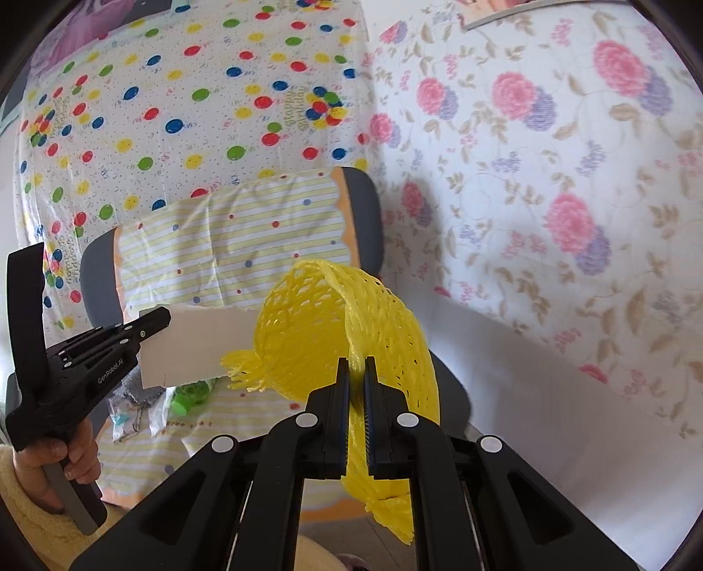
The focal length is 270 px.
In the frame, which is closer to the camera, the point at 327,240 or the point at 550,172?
the point at 550,172

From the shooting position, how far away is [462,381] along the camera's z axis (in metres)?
0.792

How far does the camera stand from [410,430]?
0.071 metres

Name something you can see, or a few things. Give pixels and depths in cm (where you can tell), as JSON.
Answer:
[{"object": "flat white sheet", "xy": [197, 343], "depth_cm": 22.4}, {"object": "yellow mesh net", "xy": [378, 325]}]

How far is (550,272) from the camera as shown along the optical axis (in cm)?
43.0

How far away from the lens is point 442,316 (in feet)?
2.655

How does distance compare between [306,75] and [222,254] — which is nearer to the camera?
[222,254]

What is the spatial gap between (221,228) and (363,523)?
567 millimetres

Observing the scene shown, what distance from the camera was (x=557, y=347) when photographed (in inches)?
17.54

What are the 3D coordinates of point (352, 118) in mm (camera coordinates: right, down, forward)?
(-7, -579, 725)

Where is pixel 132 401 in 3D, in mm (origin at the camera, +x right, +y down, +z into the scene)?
(-436, 200, 370)

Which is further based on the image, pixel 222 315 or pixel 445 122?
pixel 445 122

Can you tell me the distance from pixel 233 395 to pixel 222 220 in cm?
34.7

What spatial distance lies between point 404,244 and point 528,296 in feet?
1.571

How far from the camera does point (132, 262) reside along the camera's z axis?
1.523ft

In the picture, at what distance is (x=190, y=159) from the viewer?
570mm

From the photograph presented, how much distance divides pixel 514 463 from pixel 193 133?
2.810 ft

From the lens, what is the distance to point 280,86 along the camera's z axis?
0.596m
